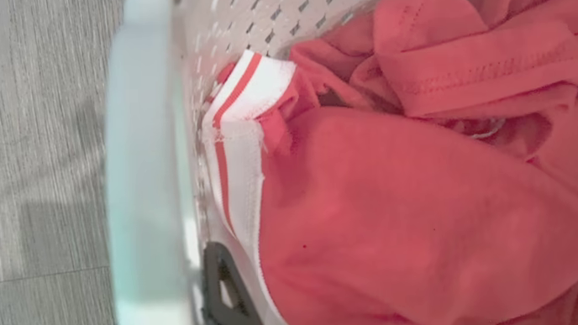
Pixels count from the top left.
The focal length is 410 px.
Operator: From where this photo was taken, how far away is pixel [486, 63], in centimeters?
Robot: 18.3 cm
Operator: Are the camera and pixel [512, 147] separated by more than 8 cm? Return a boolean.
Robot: true
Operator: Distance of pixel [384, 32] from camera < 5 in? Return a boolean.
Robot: false
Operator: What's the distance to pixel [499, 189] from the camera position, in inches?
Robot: 7.4 in
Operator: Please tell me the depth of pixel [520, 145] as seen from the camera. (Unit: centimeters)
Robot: 19.8 cm
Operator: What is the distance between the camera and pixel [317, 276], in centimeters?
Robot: 16.4 cm
